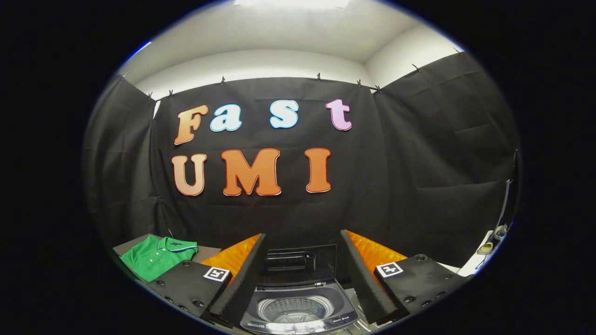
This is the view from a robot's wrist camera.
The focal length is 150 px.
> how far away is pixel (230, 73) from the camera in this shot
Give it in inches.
I'd say 38.0 inches.
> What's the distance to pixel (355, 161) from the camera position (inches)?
I'd say 40.6 inches.
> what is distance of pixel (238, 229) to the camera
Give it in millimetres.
About 871 millimetres from the camera.
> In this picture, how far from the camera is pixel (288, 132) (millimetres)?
Roughly 968 millimetres from the viewpoint.
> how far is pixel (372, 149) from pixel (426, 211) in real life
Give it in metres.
It comes to 0.687 metres.
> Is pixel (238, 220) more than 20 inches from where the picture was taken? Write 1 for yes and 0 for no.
1
